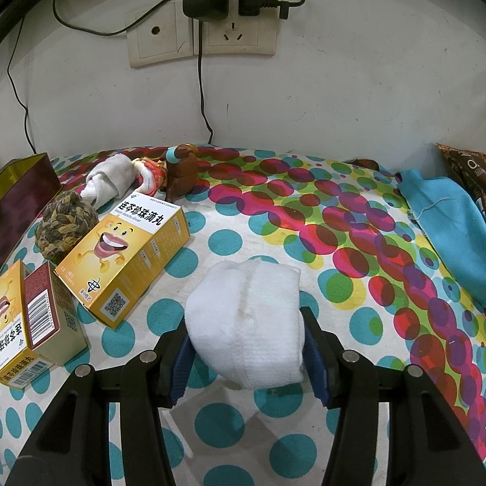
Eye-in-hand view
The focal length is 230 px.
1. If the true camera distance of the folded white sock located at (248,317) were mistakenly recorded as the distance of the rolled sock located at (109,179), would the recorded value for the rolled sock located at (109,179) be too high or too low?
Too low
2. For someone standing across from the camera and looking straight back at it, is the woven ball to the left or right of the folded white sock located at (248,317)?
Right
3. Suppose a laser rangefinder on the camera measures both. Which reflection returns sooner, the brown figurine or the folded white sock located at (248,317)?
The folded white sock
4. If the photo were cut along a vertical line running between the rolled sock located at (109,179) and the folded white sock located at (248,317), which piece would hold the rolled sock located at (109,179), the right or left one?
Left
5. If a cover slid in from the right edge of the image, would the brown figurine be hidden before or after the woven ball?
Before
